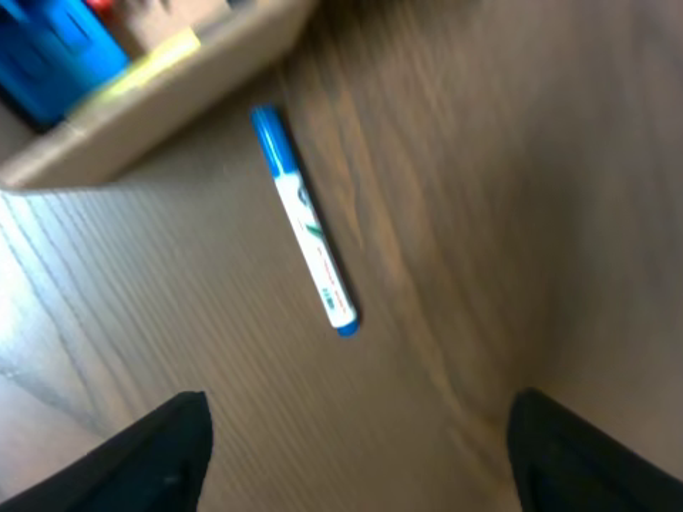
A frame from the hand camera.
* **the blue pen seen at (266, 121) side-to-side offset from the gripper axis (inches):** 2.0 left
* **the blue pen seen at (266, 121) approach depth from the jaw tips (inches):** 7.3
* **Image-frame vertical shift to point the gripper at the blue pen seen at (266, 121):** up
